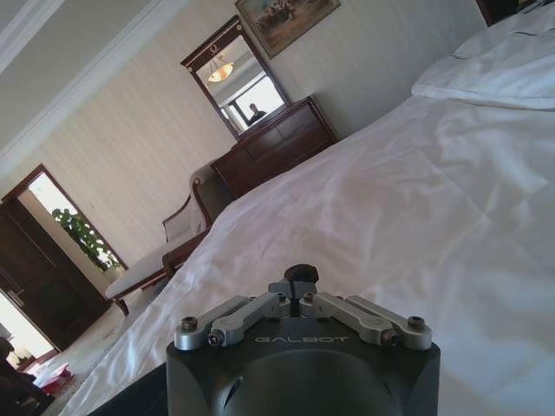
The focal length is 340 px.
Input: Between the point at (137, 123) and the white duvet at (416, 217), how far is it?
Output: About 3.87 meters.
Input: what's the real distance the point at (392, 274) to the point at (158, 133)
Output: About 3.80 meters.
Input: Checking: how far is the white duvet at (416, 217) from my camera right now?
Output: About 0.54 meters.
